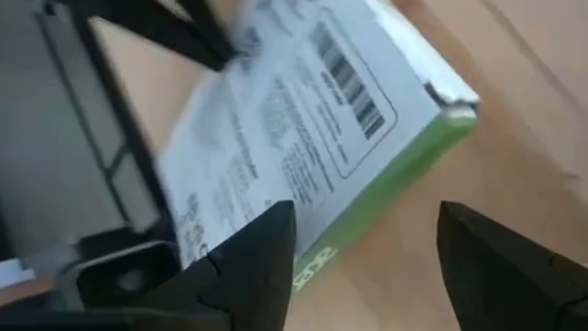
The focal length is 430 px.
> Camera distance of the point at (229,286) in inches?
2.6 in
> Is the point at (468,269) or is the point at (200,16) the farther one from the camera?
the point at (200,16)
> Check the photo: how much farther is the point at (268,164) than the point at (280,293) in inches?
2.0 in
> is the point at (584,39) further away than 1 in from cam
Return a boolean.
true
